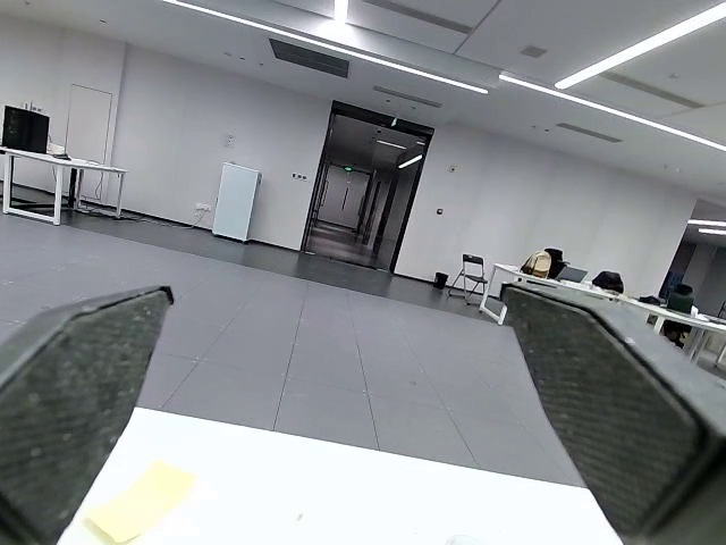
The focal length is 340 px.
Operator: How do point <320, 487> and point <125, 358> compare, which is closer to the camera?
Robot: point <125, 358>
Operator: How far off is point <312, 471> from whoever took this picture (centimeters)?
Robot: 42.0
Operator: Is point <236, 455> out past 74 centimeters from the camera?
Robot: Nope.
